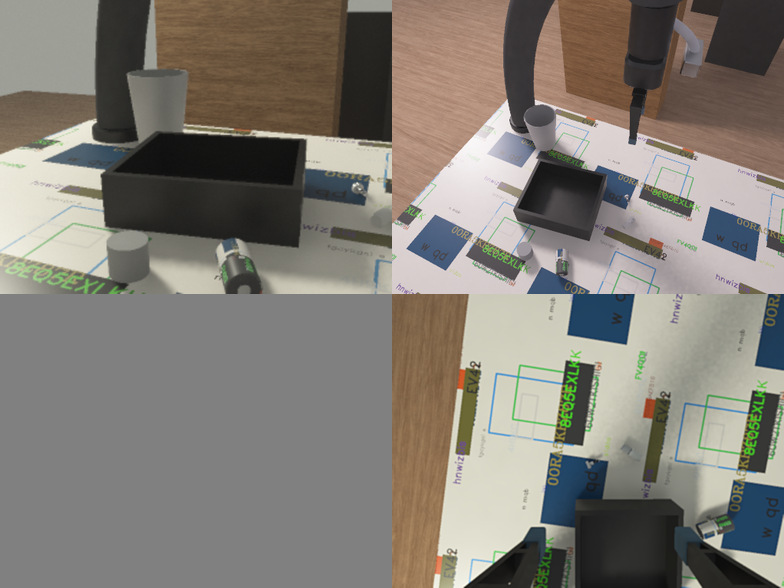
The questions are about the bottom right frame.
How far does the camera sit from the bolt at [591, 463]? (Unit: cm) 39.7 centimeters
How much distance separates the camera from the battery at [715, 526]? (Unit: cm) 39.1 centimeters
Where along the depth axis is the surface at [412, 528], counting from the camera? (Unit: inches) 51.1 inches
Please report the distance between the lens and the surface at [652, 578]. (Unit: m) 0.416 meters
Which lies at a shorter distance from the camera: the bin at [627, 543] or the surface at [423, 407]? the bin at [627, 543]
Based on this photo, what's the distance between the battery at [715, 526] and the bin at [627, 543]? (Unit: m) 0.139 meters
